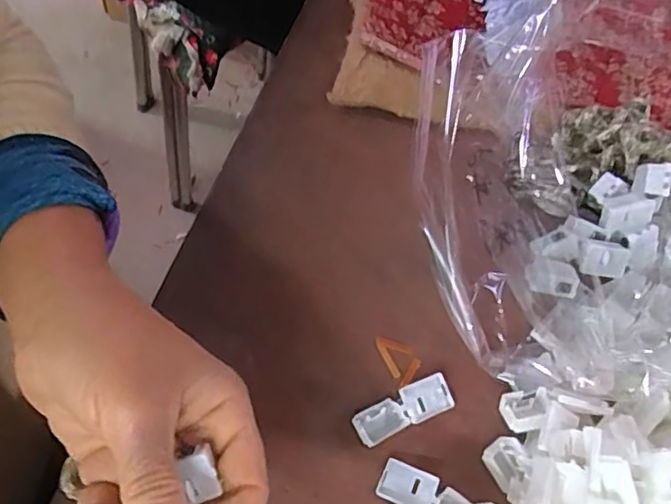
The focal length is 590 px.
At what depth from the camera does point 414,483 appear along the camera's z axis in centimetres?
30.7

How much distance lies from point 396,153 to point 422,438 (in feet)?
0.61

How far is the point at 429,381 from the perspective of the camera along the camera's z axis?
1.081 ft

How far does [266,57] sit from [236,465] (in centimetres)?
124.3

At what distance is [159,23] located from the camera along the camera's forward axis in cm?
80.5

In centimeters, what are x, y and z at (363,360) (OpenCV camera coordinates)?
(1.5, 6.1, 33.8)

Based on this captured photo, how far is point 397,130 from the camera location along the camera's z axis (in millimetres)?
416

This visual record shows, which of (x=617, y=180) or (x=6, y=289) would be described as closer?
(x=6, y=289)

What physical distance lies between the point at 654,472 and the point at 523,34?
21.9 cm

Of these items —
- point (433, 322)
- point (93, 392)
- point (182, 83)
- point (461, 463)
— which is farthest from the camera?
point (182, 83)

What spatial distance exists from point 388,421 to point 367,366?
0.03 meters

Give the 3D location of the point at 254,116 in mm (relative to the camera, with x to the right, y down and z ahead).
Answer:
(-55, -93, 401)

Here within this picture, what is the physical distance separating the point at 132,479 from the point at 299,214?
0.660 feet

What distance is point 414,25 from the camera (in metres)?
0.46

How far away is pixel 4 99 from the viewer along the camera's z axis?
31.5 centimetres

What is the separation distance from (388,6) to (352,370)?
0.941ft

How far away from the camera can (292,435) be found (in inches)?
12.30

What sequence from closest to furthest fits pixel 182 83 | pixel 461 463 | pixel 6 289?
pixel 6 289 → pixel 461 463 → pixel 182 83

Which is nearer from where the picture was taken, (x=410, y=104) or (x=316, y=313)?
(x=316, y=313)

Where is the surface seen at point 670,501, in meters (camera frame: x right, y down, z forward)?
(0.145, 0.108, 0.268)

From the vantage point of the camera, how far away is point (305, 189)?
0.39 m

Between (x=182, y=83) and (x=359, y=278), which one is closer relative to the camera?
(x=359, y=278)

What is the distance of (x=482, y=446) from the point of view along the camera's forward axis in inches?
12.66
